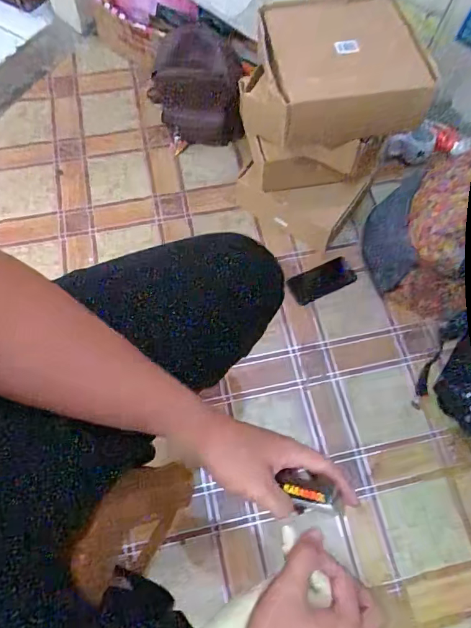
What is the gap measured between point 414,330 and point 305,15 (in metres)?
0.671

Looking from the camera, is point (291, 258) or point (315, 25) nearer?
point (315, 25)

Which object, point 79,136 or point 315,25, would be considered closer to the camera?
point 315,25

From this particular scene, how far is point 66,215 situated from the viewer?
1133 mm

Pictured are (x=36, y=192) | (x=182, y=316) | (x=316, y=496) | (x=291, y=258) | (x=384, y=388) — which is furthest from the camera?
(x=36, y=192)

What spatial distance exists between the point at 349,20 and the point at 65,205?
79.4cm

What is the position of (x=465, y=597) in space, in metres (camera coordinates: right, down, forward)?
(0.426, 0.527, 0.831)

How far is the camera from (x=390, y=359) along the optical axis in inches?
39.19

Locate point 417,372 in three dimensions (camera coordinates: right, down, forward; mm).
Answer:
(395, 126, 978)

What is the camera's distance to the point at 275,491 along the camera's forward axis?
1.275ft

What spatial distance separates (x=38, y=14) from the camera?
141.1 centimetres

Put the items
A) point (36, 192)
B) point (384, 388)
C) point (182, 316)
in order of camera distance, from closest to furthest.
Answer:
point (182, 316) → point (384, 388) → point (36, 192)

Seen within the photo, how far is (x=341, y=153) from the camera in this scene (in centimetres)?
89.8

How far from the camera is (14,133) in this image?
1.266 metres

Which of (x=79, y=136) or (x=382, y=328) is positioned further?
(x=79, y=136)

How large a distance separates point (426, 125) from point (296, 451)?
1067 mm

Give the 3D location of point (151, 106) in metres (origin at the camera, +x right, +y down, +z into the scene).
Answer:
(-0.239, -0.593, 1.297)

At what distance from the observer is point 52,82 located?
1358 millimetres

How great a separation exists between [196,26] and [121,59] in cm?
24.1

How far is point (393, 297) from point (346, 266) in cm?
13.0

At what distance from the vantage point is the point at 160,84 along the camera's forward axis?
1291mm

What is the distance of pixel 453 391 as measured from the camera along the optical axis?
94.5 cm

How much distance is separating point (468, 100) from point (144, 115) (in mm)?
859
